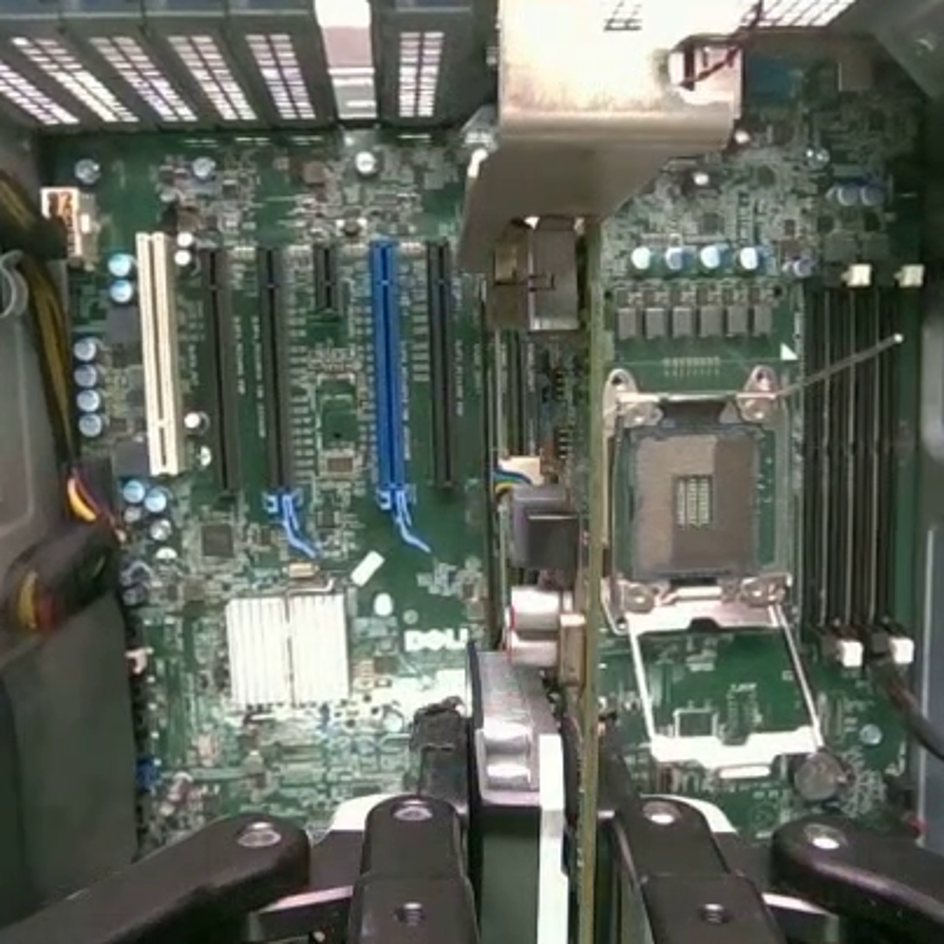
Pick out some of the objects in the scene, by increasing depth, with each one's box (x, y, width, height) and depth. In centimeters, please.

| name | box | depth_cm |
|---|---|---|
| black RAM slot | [311, 243, 30, 72] | 33.0 |
| black RAM slot | [257, 248, 35, 243] | 33.0 |
| black RAM slot | [196, 250, 45, 243] | 33.3 |
| black RAM slot | [425, 241, 31, 245] | 33.5 |
| green computer motherboard | [51, 58, 867, 788] | 34.3 |
| black RAM slot | [837, 294, 23, 335] | 35.4 |
| black RAM slot | [822, 292, 22, 334] | 35.4 |
| black RAM slot | [844, 290, 25, 336] | 35.4 |
| black RAM slot | [806, 290, 28, 339] | 35.5 |
| black RAM slot | [876, 292, 28, 330] | 35.5 |
| metal CPU socket | [629, 425, 130, 154] | 35.6 |
| black RAM slot | [801, 290, 26, 334] | 36.1 |
| black RAM slot | [855, 290, 26, 336] | 36.2 |

